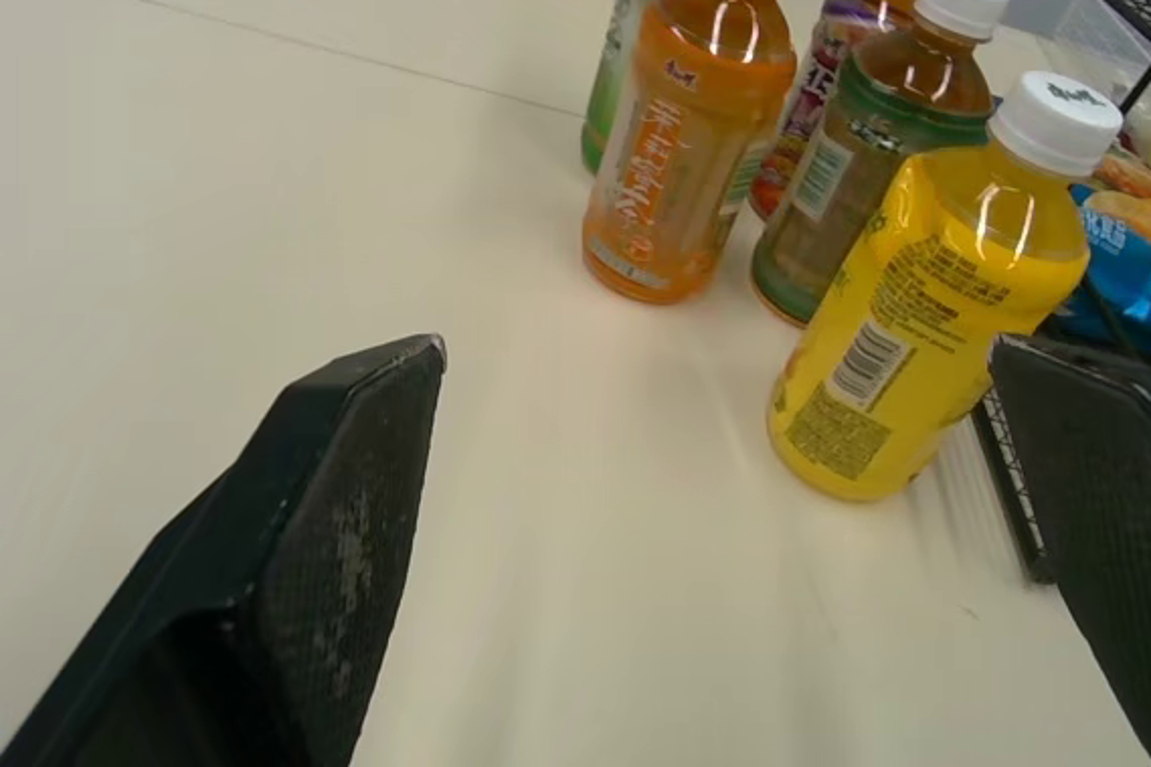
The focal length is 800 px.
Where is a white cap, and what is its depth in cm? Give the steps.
Position in the image: (1058, 124)
Opposite edges: (1009, 95), (1105, 152)
Span in pixels = sqrt((1105 - 1009)**2 + (152 - 95)**2) = 112 px
Real span ~ 2.9 cm
Depth = focal length * real span / span in pixels = 800 * 2.9 / 112 = 20.7 cm
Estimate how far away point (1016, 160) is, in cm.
21.8
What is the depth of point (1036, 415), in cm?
9.2
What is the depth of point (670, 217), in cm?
31.1
